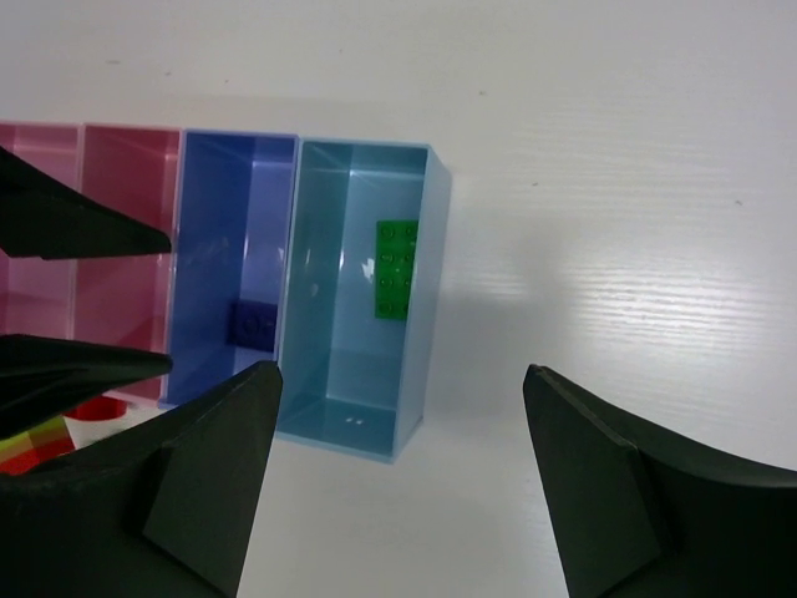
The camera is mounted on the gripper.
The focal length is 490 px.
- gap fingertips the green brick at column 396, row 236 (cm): 18
